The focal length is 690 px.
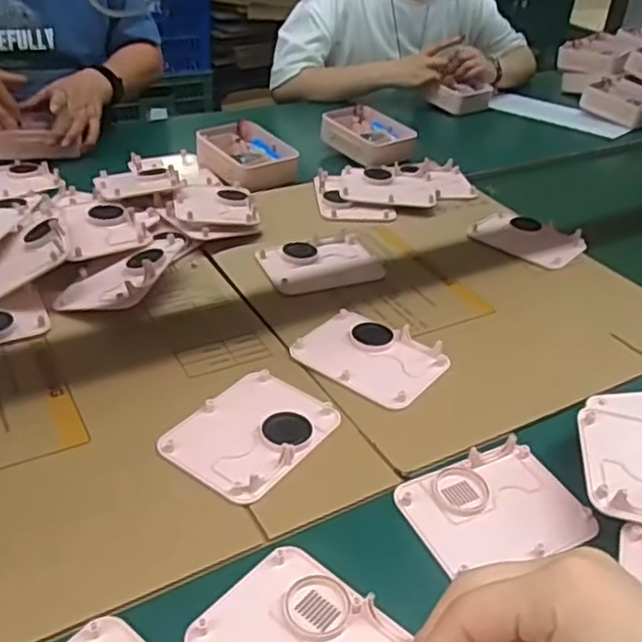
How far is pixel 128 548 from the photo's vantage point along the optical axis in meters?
0.460

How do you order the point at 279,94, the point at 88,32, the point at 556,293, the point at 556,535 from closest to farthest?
the point at 556,535
the point at 556,293
the point at 88,32
the point at 279,94

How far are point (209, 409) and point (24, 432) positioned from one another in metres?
0.141

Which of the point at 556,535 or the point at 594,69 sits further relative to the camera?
the point at 594,69

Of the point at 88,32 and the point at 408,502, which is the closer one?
the point at 408,502

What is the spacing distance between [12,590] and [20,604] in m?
0.011

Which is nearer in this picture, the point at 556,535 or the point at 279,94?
the point at 556,535

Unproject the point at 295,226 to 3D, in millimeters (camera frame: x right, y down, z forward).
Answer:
(-32, -116, 842)

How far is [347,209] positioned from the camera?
0.879 m

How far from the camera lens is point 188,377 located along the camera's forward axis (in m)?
0.601

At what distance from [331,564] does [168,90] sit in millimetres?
2498

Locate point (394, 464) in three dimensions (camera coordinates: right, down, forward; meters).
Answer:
(0.057, 0.110, 0.528)

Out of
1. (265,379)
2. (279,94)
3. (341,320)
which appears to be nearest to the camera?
(265,379)

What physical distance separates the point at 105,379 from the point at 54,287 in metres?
0.149

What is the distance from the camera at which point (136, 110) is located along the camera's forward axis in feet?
8.288

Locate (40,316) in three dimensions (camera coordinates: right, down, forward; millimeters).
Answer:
(-262, -4, 642)

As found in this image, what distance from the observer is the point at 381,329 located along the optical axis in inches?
25.87

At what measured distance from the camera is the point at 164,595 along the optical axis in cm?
42.9

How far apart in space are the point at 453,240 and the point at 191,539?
51.7cm

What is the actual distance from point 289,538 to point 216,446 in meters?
0.097

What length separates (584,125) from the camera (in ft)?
4.140

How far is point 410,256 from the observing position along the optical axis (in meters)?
0.815

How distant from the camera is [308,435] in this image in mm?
540
